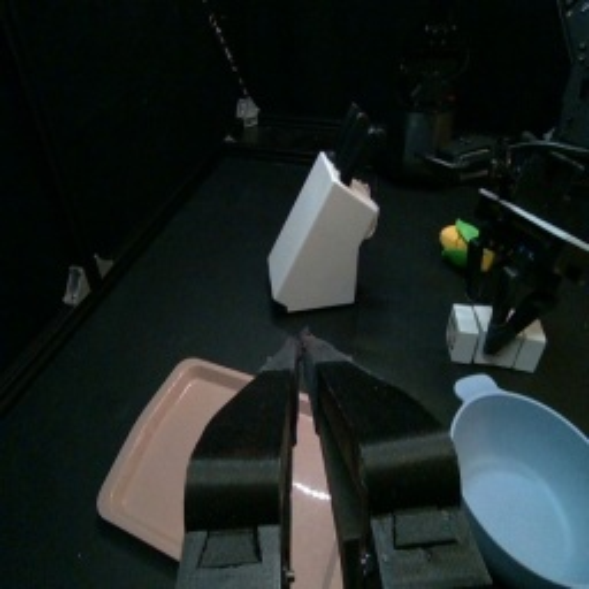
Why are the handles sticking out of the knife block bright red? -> They aren't red; they're black.
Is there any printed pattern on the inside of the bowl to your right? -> No, the inside of the bowl looks plain, with no printed pattern.
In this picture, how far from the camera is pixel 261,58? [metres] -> About 0.988 metres.
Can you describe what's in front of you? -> My dark gripper is over a pink tray on a black surface, with a light blue bowl to the right. Further back are a white knife block with dark handles, some small white blocks and a yellow-orange object with green parts. Another dark robotic gripper is near the white blocks.
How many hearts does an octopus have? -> Three hearts
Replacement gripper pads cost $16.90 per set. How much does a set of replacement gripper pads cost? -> A set of replacement gripper pads costs $16.90.
